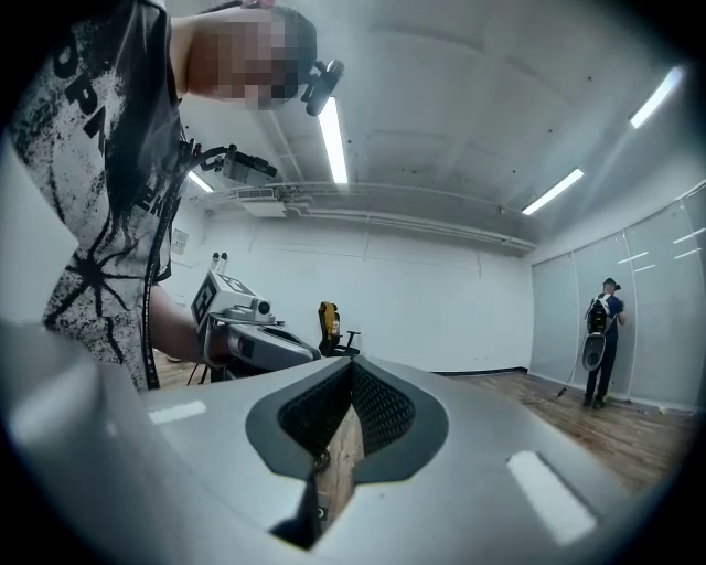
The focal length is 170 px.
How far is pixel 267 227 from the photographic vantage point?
3.73 meters

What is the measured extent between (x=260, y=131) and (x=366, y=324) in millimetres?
3797

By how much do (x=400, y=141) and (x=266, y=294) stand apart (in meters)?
3.96

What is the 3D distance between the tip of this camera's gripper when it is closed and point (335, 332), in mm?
2717

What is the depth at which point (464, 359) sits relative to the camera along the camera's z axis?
110.32 inches

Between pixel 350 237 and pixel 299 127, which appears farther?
pixel 350 237

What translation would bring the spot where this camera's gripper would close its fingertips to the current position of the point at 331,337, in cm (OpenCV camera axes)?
(-36.4, 96.9, 255.3)

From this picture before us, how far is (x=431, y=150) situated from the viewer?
7.832ft

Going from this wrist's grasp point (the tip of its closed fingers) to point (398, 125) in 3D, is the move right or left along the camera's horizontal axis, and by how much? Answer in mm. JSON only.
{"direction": "right", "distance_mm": 714}

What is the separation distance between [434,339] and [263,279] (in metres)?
3.80

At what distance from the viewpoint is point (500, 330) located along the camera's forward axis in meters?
2.85

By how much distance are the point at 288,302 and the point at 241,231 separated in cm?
237.2

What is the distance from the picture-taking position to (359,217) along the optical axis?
313.3cm

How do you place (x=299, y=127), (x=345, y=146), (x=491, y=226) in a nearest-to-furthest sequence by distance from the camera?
1. (x=299, y=127)
2. (x=345, y=146)
3. (x=491, y=226)

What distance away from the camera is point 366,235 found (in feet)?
11.48

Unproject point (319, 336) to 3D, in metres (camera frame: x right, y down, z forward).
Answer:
(-0.678, 1.189, 3.135)

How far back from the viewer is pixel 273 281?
3.43m

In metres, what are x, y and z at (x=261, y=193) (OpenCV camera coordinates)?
(-1.833, -1.634, 2.895)

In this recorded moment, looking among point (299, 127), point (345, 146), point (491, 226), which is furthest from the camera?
point (491, 226)

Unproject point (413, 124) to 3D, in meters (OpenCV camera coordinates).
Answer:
(0.923, -2.362, 1.988)

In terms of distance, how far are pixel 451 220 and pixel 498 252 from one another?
1.46 meters

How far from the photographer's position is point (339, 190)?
3092 millimetres

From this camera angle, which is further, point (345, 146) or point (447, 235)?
point (447, 235)

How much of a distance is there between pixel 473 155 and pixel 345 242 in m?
3.03

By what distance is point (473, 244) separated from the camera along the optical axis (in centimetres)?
330.9

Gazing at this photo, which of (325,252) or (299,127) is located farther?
(325,252)

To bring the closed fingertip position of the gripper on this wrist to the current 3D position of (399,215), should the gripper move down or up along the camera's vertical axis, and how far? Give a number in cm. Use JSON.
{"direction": "up", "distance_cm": 115.2}
